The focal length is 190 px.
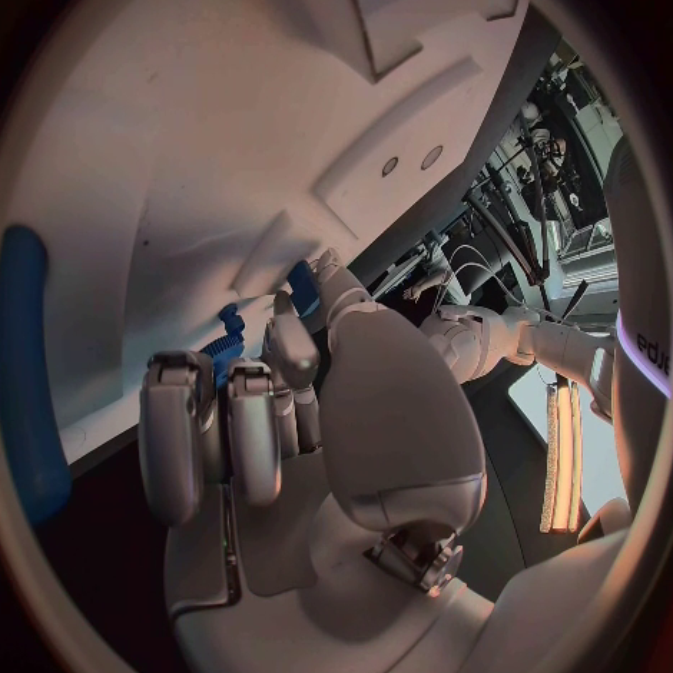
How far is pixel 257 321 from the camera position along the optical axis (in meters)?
0.183

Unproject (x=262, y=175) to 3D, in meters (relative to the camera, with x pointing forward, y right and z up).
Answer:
(0.062, -0.028, 0.050)

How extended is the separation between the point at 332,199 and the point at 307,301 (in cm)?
5.3

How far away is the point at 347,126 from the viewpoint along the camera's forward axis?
0.218 feet

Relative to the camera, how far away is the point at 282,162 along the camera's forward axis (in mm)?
63

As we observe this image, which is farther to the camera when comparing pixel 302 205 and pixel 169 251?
pixel 302 205

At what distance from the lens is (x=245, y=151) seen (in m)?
0.049

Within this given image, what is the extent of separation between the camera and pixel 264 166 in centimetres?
5.9

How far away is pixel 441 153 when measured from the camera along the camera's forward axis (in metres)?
0.118

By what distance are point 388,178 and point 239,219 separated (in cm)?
9.5

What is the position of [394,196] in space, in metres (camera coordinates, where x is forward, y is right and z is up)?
(0.143, 0.049, 0.094)

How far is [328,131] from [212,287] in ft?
0.281

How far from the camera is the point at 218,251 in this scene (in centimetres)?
7.5

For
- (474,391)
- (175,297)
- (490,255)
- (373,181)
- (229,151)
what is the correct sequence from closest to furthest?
(229,151) → (175,297) → (373,181) → (490,255) → (474,391)

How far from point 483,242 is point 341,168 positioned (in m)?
1.422

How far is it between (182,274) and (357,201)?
0.103m

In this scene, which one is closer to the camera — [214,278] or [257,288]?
[214,278]

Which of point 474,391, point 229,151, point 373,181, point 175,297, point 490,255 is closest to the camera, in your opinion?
point 229,151

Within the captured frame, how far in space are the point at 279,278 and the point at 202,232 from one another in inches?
2.68

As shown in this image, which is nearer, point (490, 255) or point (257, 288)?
point (257, 288)

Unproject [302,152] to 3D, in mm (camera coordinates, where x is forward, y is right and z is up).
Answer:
(65, -13, 61)

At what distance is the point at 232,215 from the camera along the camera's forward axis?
0.218 ft

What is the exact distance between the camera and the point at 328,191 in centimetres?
8.8
